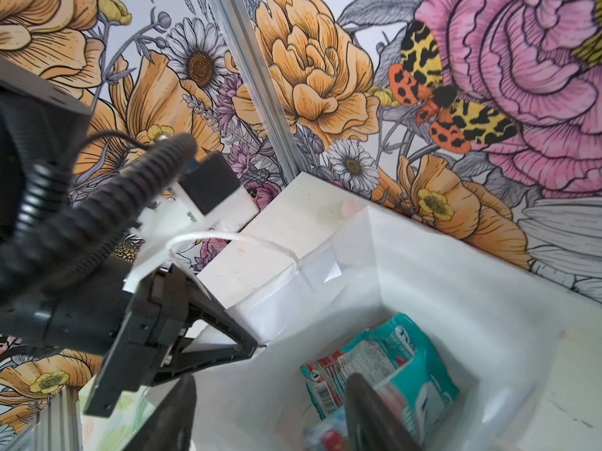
The depth at pixel (133, 318) is 13 cm.
The depth at pixel (32, 59) is 32 cm.
The depth at pixel (128, 338) is 13 cm.
The depth at pixel (14, 381) is 43 cm.
The depth at pixel (535, 13) is 23 cm.
